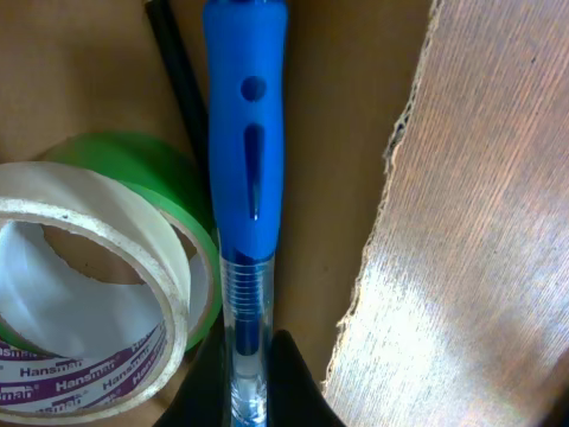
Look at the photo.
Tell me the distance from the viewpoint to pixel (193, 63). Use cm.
14.8 cm
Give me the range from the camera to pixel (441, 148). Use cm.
19.2 cm
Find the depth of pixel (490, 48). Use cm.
17.2 cm
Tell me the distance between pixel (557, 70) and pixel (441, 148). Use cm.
6.0 cm
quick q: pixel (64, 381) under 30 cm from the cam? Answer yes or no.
yes
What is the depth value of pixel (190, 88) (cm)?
15.1 cm
